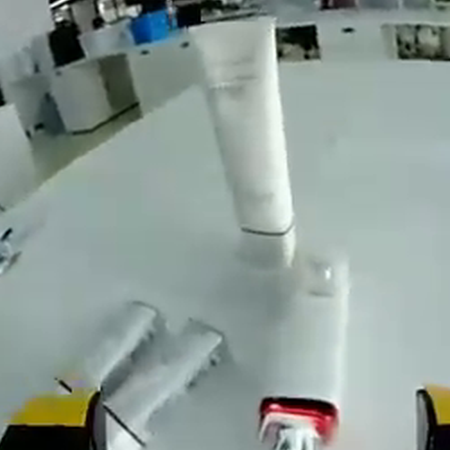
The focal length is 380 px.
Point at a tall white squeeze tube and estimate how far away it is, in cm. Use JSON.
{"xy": [246, 126], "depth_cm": 23.8}
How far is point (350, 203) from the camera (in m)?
0.358
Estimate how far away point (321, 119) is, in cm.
55.9
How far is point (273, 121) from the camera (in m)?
0.236
